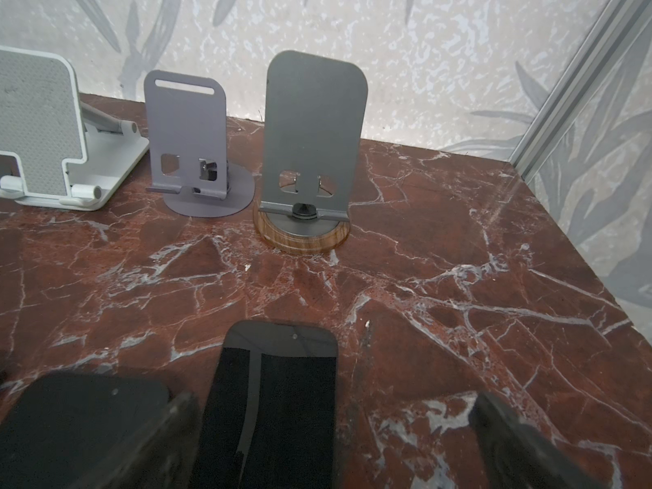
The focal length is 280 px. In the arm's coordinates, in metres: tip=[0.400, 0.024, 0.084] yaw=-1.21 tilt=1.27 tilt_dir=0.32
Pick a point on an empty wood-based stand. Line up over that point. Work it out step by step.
Empty wood-based stand: pixel (311, 139)
Where the gripper would land: (313, 452)
Gap right in the image ≈ -0.015 m
Gap up in the image ≈ 0.159 m
Image right, in the arm's axes = (cos(yaw), sin(yaw)) = (cos(-1.21), sin(-1.21)) = (0.353, -0.936)
Image up, in the arm's axes = (-sin(yaw), cos(yaw)) = (0.936, 0.353)
Move = gap right × image right + gap up × image up = -0.015 × (0.353, -0.936) + 0.159 × (0.936, 0.353) = (0.144, 0.070) m
New position = tip + move = (0.400, 0.024) + (0.144, 0.070) = (0.544, 0.094) m
Distance to move = √(0.144² + 0.070²) = 0.160 m
Lined up before moving (within 0.02 m)? 0.160 ≥ 0.02, so no
